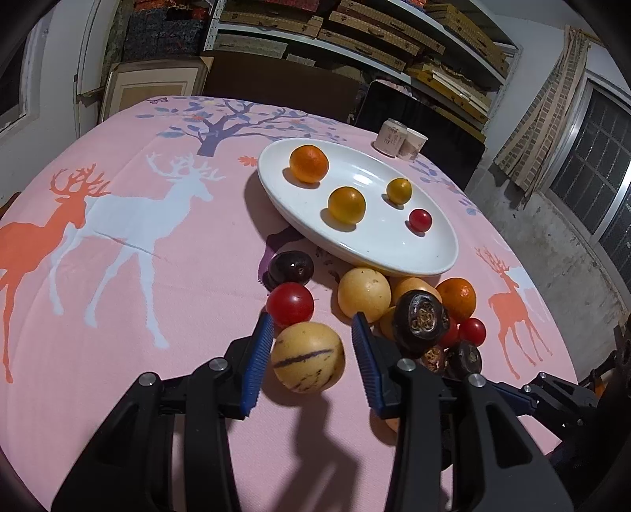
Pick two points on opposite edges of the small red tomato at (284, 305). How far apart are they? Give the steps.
Real size ≈ 2.9 cm
Endpoints: (267, 311), (311, 297)
Apparent size = √((311 − 267)² + (311 − 297)²) = 46 px
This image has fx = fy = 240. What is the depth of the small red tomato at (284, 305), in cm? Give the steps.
Distance = focal length × real size / apparent size = 240 × 2.9 / 46 = 15.1 cm
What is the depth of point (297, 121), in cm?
51.0
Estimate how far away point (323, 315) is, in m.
0.176
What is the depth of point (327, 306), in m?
0.182
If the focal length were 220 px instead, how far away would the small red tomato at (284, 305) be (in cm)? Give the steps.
Distance = focal length × real size / apparent size = 220 × 2.9 / 46 = 13.9 cm
